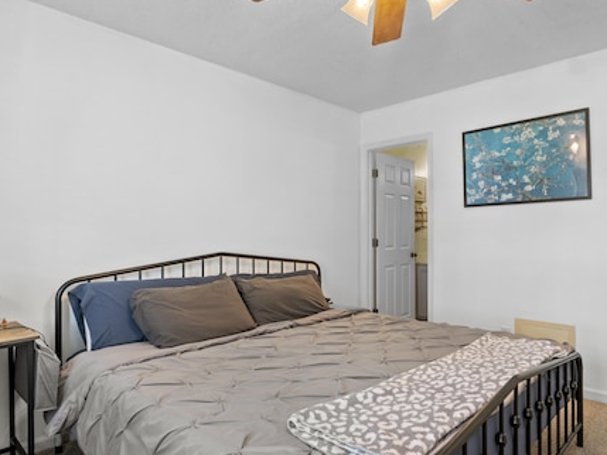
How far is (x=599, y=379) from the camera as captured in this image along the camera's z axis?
9.38 ft

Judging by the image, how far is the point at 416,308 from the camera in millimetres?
5371

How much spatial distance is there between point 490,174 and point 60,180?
3.12 meters

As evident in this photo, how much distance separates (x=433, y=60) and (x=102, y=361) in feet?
9.54

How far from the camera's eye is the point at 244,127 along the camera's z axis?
3.54 meters

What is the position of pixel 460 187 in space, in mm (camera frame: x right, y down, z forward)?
(1437, -368, 3695)

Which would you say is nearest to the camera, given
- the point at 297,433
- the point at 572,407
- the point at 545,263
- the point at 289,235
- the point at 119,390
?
the point at 297,433

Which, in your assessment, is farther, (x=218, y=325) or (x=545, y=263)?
(x=545, y=263)

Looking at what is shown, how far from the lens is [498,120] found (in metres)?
3.41

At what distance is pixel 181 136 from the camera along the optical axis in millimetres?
3181

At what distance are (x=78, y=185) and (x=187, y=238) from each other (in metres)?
0.76

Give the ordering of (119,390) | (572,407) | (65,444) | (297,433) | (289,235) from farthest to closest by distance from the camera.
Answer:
(289,235)
(65,444)
(572,407)
(119,390)
(297,433)

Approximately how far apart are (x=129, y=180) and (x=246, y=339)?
133 cm

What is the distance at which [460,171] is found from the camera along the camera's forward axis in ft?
12.1

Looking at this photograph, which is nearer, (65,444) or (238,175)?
(65,444)

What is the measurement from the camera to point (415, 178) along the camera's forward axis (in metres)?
5.43

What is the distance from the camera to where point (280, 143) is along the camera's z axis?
3790mm

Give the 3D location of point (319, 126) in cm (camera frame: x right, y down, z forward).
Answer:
(17, -99, 413)

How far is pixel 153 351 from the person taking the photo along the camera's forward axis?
2.29m

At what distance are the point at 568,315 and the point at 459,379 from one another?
201 cm

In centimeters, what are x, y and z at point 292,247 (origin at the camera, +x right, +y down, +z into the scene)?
(-8, 18, 385)

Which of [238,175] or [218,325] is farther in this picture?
[238,175]

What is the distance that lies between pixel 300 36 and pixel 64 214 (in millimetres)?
1833
